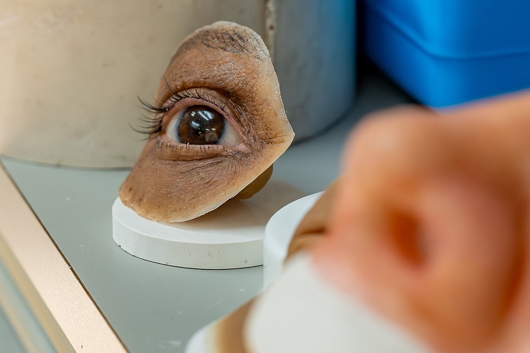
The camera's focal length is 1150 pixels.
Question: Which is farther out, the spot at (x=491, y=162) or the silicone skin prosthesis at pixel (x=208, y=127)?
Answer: The silicone skin prosthesis at pixel (x=208, y=127).

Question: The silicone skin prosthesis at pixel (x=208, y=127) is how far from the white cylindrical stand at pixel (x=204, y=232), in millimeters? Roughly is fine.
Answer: ~28 millimeters.

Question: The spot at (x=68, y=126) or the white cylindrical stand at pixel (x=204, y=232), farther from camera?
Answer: The spot at (x=68, y=126).

